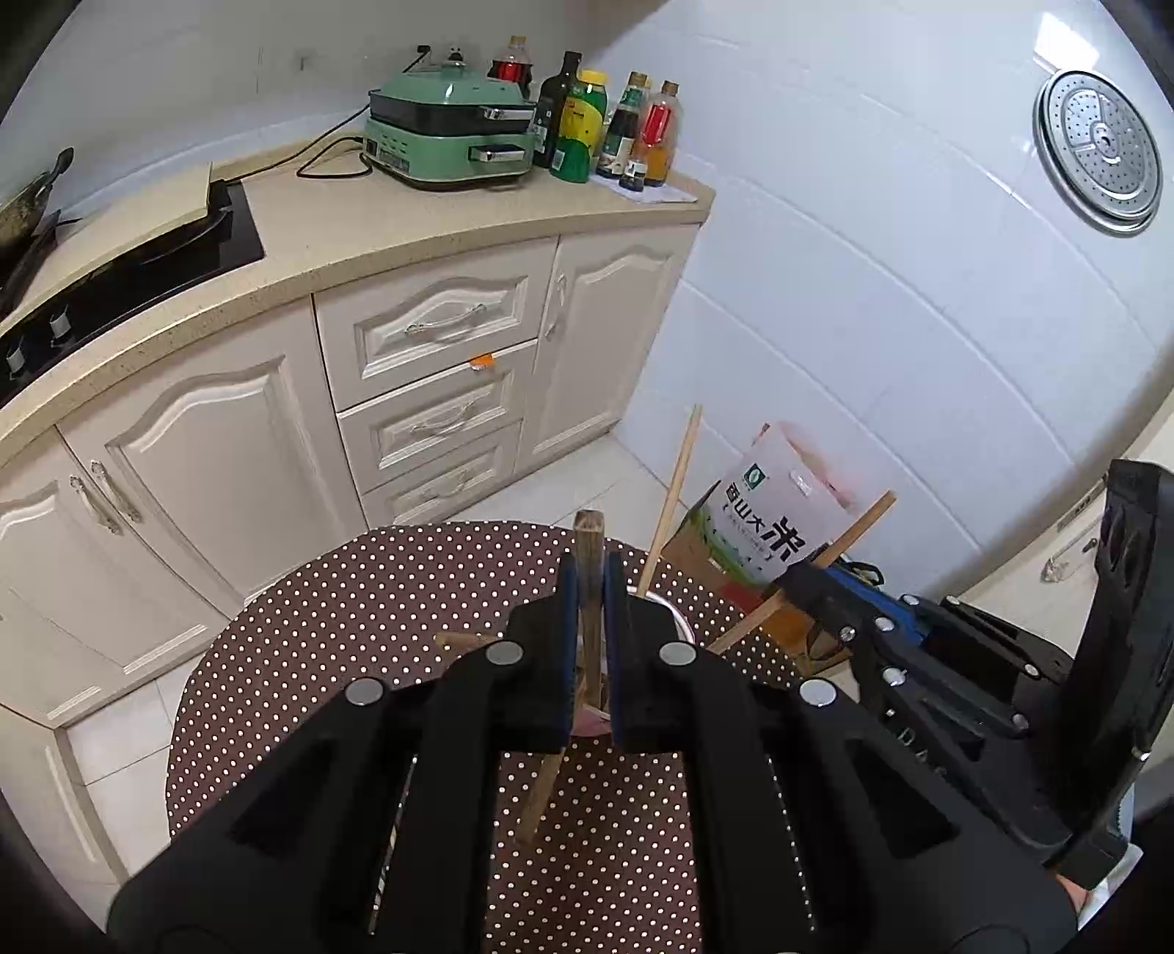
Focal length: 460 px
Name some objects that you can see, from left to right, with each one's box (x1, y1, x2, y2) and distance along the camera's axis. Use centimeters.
1. green electric cooker: [364, 62, 535, 189], 52.6 cm
2. dark glass bottle: [532, 51, 582, 168], 67.2 cm
3. dark glass bottle: [596, 71, 649, 180], 76.2 cm

